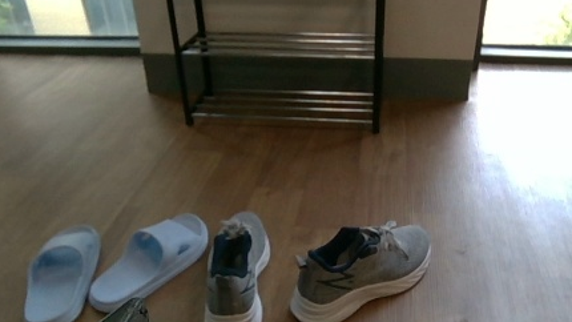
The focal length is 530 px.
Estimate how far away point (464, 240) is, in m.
0.947
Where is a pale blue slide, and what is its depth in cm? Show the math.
Location: (166, 248)
Endpoints: (89, 301), (201, 222)
Apparent span = sqrt((201 - 89)^2 + (301 - 222)^2) = 137 px
Real span: about 22.0 cm
Distance from the camera = focal length * real span / apparent span = 530 * 22.0 / 137 = 85.1 cm
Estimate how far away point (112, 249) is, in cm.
95.4
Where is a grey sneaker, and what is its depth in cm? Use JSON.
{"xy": [370, 264], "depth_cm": 78.5}
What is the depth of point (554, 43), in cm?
185.4
